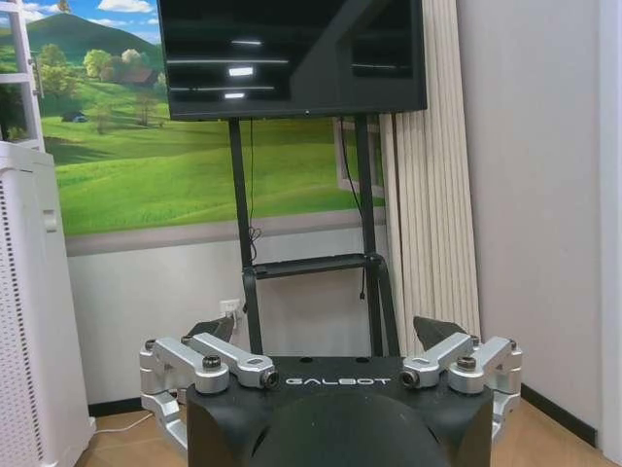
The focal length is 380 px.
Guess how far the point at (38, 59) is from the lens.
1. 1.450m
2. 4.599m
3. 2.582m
1.
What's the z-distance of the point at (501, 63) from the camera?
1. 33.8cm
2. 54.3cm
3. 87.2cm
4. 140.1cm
4.
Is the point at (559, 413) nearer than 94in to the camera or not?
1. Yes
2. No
1.
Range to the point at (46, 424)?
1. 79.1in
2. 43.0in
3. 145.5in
2.
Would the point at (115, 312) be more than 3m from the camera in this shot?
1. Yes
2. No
2.
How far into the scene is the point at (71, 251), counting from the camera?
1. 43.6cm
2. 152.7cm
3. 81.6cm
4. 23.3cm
2.
